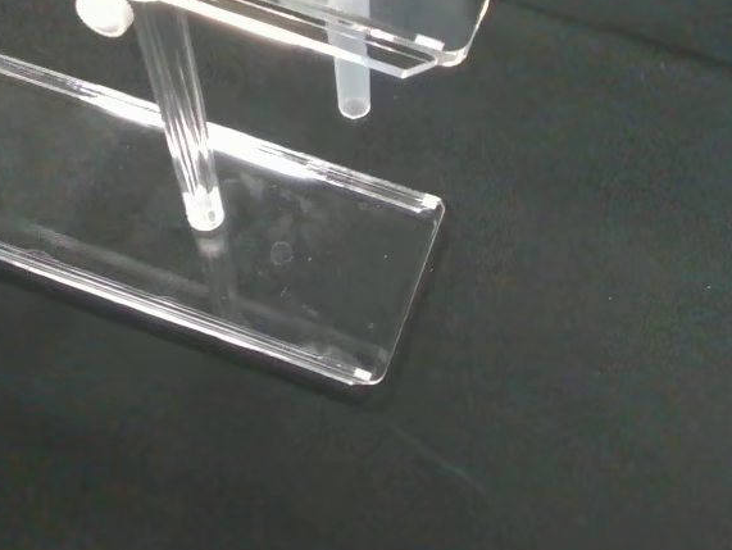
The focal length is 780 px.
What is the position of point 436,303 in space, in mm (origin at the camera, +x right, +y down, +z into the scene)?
(31, 13, 347)

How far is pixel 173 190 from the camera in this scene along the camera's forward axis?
14.25 inches

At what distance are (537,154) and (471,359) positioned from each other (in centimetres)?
11.6

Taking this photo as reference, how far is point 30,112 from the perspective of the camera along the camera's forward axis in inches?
14.86

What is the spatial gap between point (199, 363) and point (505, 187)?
16.6 centimetres

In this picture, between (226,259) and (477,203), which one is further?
(477,203)

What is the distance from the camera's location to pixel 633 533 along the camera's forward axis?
308 millimetres

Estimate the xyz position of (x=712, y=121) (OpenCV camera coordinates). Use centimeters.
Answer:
(17.6, -7.9, 40.5)

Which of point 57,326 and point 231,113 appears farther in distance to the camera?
point 231,113

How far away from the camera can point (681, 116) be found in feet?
1.328

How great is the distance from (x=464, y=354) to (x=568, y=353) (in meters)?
0.045

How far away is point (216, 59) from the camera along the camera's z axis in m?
0.402

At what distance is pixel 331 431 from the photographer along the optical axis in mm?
317

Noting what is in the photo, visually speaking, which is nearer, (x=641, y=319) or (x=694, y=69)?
(x=641, y=319)

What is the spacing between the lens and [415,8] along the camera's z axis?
0.173 m

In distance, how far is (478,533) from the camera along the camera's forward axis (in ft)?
0.997

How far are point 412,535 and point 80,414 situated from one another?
139 millimetres

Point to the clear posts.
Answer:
(187, 132)
